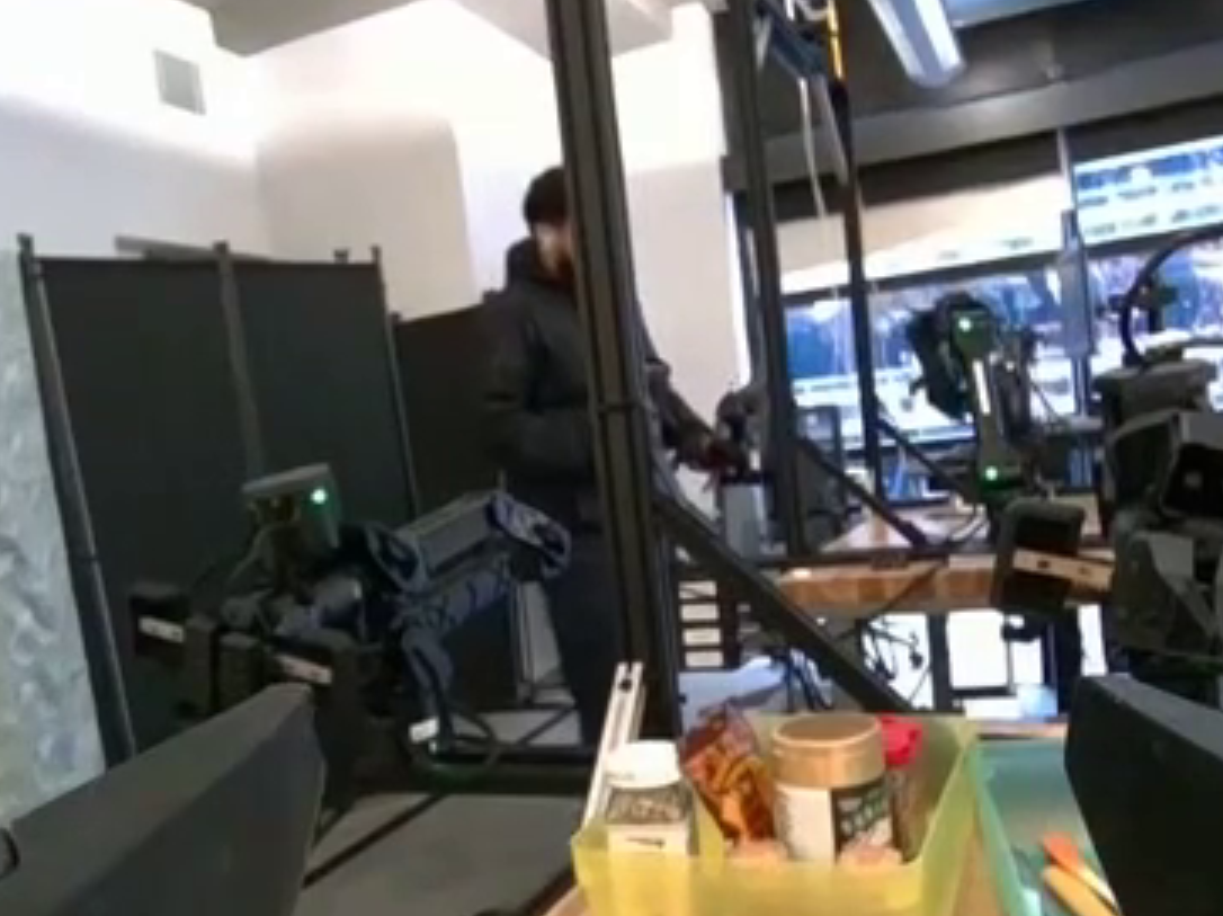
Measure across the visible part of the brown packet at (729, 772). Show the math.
Actual size ≈ 7.8 cm
Endpoints: (703, 720), (764, 841)
Size in pixels = √((764 − 703)² + (841 − 720)²) = 136 px
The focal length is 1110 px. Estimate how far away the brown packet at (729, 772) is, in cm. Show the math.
Depth = focal length × actual size / size in pixels = 1110 × 7.8 / 136 = 63.7 cm
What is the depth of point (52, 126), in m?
3.68
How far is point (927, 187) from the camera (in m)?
4.55
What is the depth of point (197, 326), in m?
3.14
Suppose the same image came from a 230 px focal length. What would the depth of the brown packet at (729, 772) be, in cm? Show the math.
Depth = focal length × actual size / size in pixels = 230 × 7.8 / 136 = 13.2 cm
